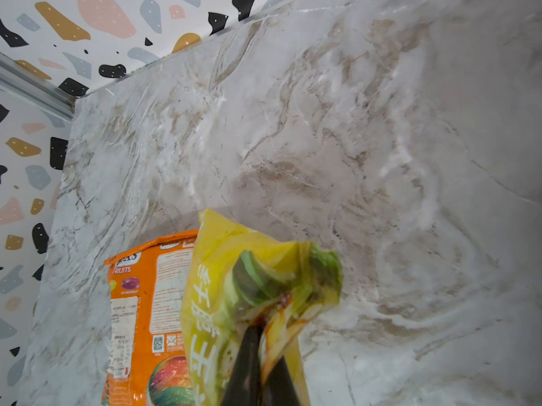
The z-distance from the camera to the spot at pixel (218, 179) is 24.0 centimetres.
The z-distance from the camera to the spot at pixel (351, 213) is 18.4 centimetres.
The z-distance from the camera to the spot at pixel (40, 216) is 37.3 centimetres.
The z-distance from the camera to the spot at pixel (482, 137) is 16.6 centimetres.
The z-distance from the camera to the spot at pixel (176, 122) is 28.5 centimetres.
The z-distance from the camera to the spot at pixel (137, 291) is 20.3 centimetres.
